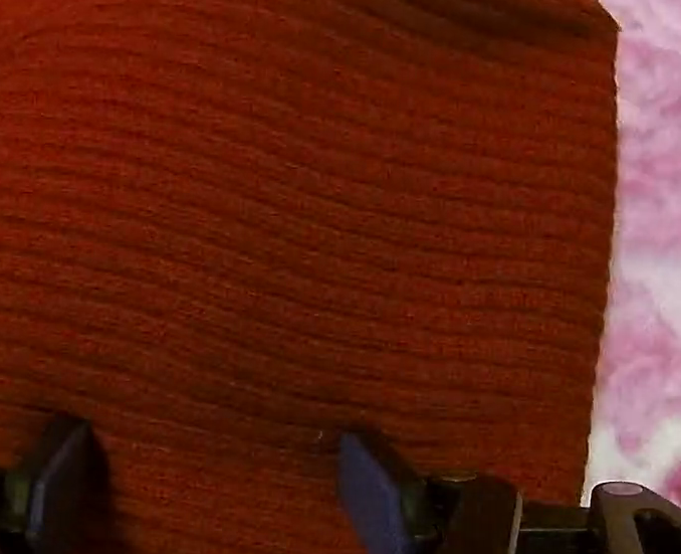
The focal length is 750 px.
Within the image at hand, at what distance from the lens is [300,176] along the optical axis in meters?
0.17

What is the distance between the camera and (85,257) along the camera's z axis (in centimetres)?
15.3

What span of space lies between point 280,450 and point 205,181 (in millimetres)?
60

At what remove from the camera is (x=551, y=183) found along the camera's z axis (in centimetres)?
17.3

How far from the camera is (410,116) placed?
0.589 feet

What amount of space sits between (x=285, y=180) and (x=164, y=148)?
28mm

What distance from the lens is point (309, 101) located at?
174 millimetres

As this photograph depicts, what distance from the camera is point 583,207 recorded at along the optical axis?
0.17m

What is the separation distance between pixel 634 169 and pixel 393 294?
0.438ft

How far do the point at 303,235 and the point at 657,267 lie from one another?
0.430 feet

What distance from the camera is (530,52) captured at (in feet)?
0.60

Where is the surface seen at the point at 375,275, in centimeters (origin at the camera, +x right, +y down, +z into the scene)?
(0.8, 0.0, 16.8)

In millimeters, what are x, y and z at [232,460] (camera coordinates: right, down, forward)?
(-22, 38, 153)

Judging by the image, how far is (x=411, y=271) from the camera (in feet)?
0.56

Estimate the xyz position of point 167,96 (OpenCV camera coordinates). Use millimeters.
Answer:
(-39, -41, 166)

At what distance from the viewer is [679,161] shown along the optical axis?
254 millimetres

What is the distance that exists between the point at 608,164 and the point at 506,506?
11.0cm

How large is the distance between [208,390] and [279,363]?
16 millimetres
